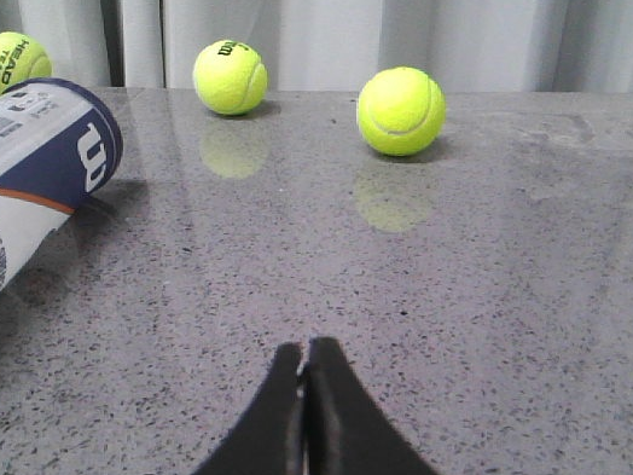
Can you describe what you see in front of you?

I see a speckled, glossy grey surface with three yellow-green balls toward the back. On the left is a rounded dark blue and white object with some orange-red on it, partly out of view. A dark, blurry shape, probably part of my gripper, sticks up at the bottom.

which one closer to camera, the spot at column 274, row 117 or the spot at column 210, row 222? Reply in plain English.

The spot at column 210, row 222 is in front.

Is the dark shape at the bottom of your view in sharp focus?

No, it looks blurry.

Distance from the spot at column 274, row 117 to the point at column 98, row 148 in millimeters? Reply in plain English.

About 234 mm apart.

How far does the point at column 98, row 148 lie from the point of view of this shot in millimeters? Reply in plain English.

Somewhere near 347 mm.

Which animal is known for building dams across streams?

Beavers are known for building dams across streams.

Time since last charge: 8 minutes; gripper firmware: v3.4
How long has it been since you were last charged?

It has been 8 minutes since my last charge.

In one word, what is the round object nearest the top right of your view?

Ball

